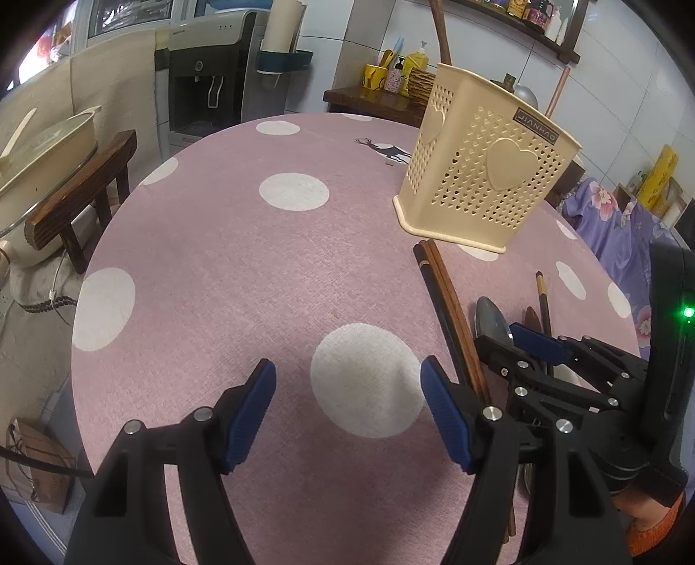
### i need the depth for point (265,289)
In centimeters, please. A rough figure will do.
17 cm

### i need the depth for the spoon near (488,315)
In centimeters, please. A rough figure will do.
18 cm

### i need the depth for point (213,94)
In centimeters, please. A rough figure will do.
54 cm

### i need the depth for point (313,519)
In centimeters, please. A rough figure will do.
9 cm

